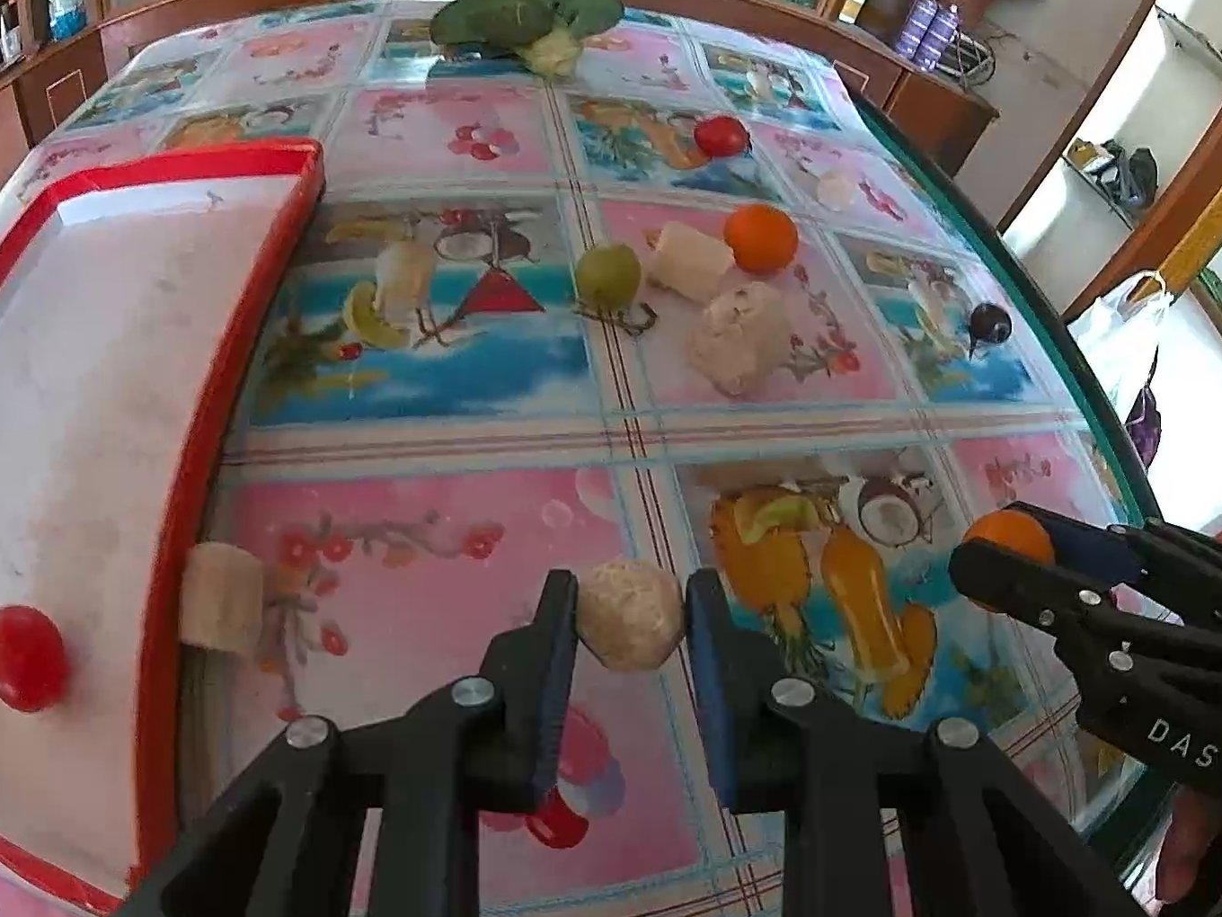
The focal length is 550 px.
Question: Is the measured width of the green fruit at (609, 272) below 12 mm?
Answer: no

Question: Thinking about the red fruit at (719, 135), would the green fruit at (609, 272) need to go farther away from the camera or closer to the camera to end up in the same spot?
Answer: farther

